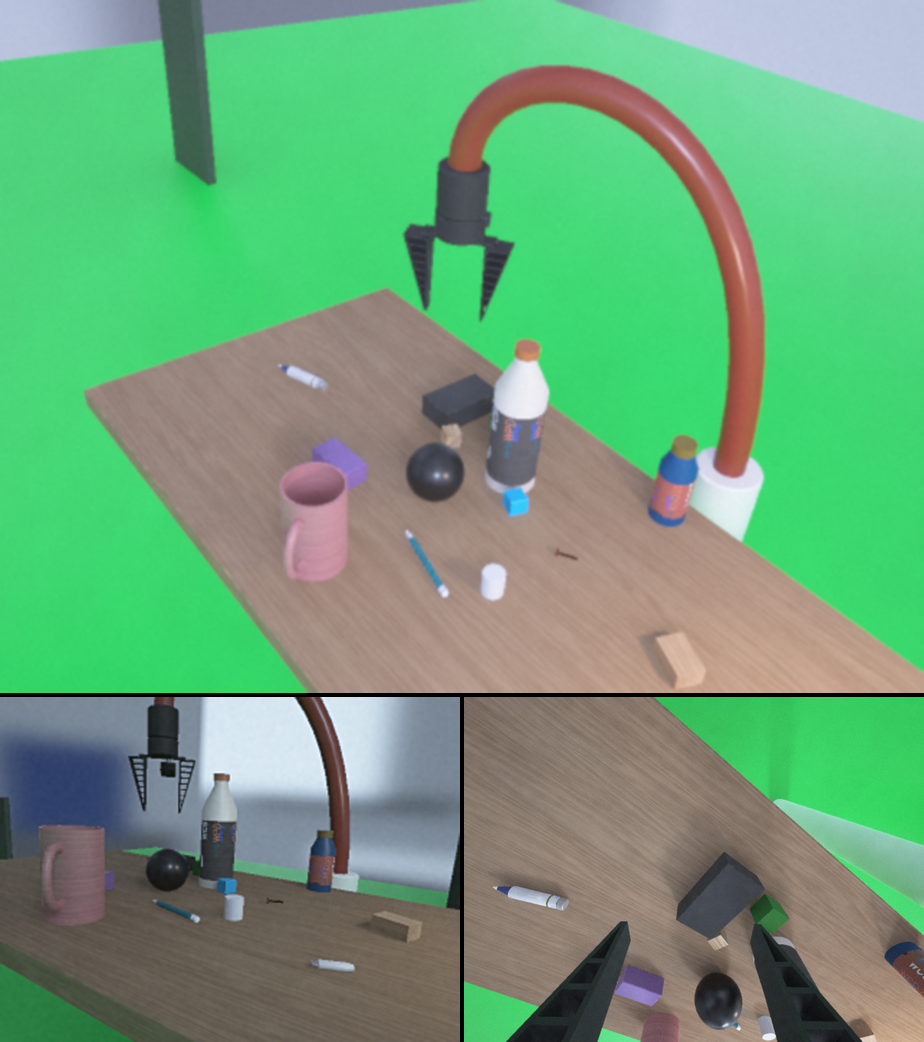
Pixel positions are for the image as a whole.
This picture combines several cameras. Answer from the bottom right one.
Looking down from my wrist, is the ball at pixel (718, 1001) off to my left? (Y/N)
N.
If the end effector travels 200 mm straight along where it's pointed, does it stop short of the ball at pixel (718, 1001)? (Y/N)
N.
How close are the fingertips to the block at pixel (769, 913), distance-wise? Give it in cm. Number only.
15.0
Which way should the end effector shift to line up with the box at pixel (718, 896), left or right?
right
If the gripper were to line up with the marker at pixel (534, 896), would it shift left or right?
left
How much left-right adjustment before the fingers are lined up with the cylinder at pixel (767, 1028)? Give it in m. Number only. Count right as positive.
0.140
